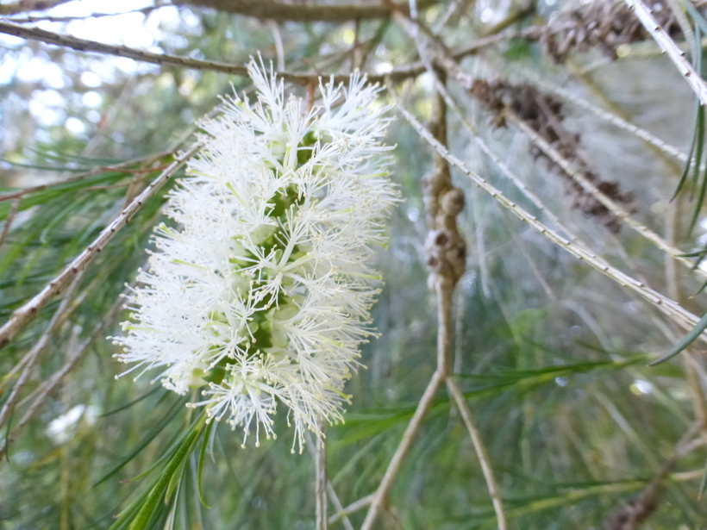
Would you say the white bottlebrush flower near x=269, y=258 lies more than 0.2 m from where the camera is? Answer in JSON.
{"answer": false}
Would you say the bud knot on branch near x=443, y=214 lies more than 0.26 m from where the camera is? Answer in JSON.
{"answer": false}
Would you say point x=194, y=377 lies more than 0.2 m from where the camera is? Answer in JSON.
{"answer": false}
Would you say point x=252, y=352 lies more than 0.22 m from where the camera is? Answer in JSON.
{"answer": false}
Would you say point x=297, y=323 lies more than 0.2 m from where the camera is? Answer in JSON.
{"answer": false}
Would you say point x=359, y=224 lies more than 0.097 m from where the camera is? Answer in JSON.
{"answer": true}
